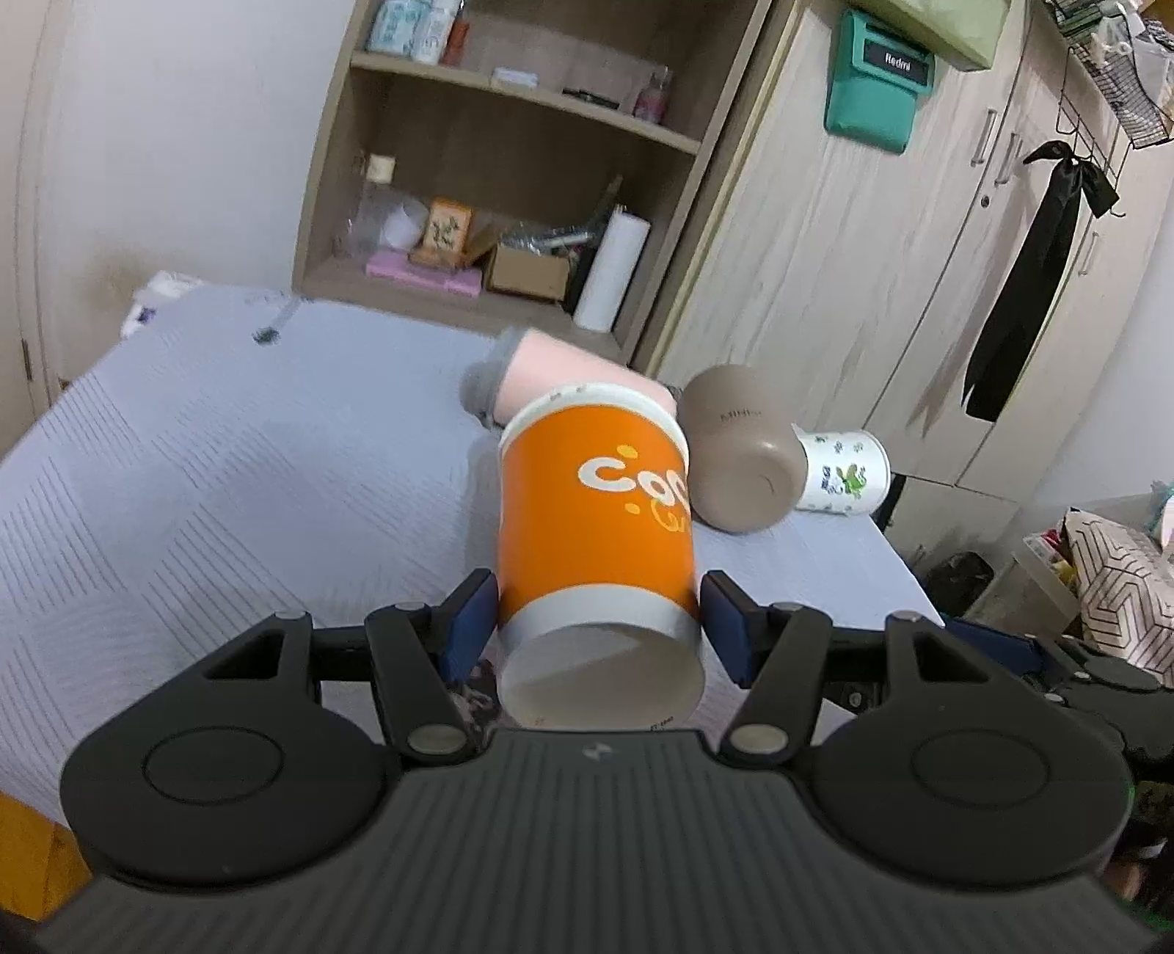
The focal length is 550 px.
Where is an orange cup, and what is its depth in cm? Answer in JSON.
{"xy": [601, 634], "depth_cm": 12.4}
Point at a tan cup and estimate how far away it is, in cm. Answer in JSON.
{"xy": [748, 461], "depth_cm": 29.1}
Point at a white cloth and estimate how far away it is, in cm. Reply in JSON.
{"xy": [213, 481], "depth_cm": 20.8}
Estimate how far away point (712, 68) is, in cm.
60.6
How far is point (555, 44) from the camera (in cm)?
71.2
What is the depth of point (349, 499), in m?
0.237
